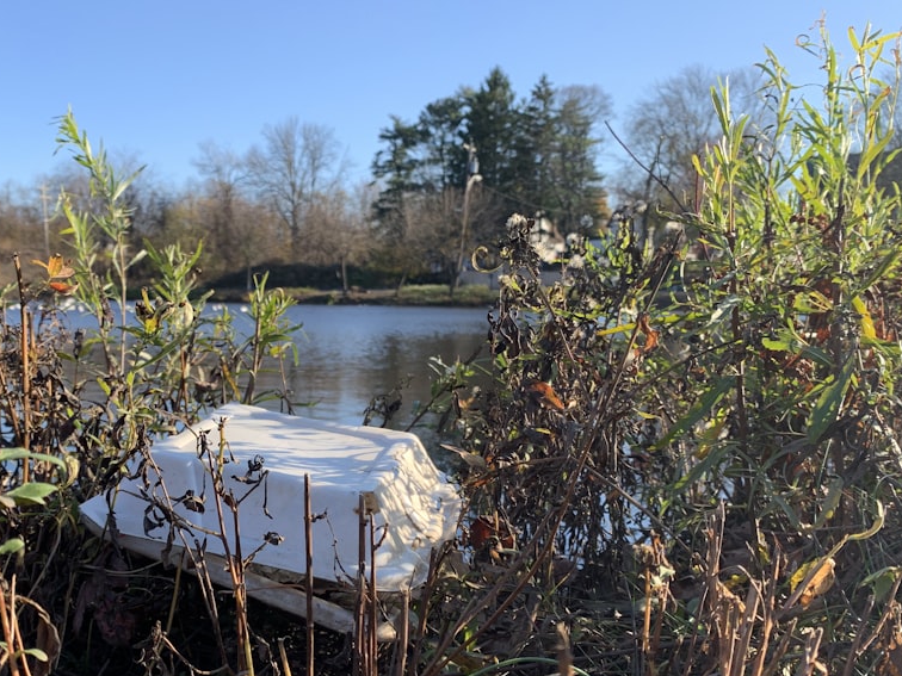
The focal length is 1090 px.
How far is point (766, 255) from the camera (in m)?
0.860
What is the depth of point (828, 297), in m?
0.828
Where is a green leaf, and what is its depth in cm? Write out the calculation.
Location: (828, 404)
Edge pixels: (809, 441), (851, 364)
Size in pixels = √((851 - 809)² + (441 - 364)²) = 88 px
Actual size ≈ 6.1 cm
Depth = focal length × actual size / size in pixels = 1090 × 6.1 / 88 = 75.6 cm
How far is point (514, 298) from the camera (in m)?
1.004
